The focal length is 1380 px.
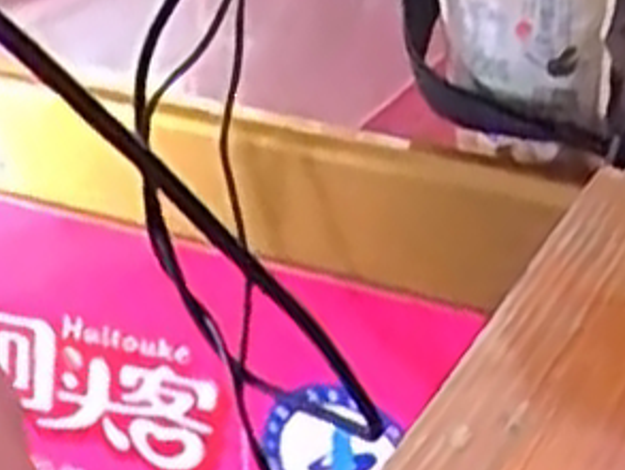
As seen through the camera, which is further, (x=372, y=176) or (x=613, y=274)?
(x=372, y=176)

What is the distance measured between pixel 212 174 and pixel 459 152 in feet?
0.37

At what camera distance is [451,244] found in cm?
60.3

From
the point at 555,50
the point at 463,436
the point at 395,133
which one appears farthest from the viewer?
the point at 395,133

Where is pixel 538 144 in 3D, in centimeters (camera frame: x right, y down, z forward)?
(10.0, -4.0, 60.6)

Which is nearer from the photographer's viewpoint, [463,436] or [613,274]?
[463,436]

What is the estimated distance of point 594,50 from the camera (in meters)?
0.58

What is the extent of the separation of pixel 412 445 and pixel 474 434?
0.02 metres

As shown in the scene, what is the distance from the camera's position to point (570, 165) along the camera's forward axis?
0.59 meters

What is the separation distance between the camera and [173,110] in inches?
24.87

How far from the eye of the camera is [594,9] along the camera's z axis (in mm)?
576

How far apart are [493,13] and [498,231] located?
3.84 inches

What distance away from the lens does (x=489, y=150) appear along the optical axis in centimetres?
61.9

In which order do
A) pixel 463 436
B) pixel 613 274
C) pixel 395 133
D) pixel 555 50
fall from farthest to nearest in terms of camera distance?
pixel 395 133
pixel 555 50
pixel 613 274
pixel 463 436

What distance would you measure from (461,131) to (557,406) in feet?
0.84

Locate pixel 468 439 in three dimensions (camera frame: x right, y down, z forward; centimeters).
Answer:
(4.2, 5.5, 37.2)

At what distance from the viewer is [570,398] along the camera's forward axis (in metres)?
0.39

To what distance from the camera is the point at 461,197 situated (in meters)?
0.60

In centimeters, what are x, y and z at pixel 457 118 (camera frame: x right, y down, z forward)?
(6.6, -5.3, 62.7)

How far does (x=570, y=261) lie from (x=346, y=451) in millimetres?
266

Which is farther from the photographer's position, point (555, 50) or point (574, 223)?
point (555, 50)

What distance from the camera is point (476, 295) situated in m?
0.59

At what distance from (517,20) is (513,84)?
2.9 centimetres
